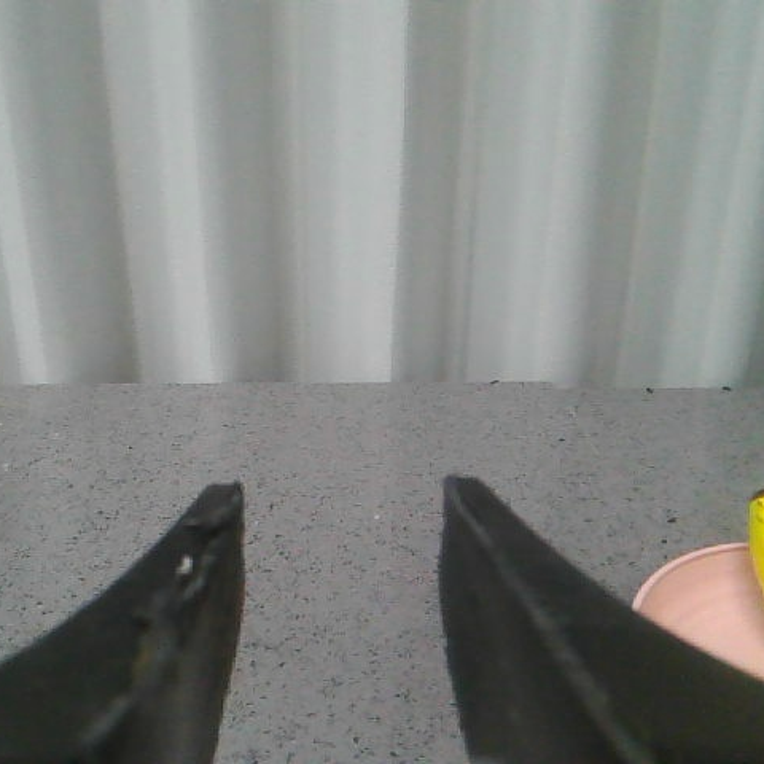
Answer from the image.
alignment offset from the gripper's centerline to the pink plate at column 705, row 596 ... 18.8 cm to the right / 18.3 cm down
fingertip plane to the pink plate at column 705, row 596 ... 22.8 cm
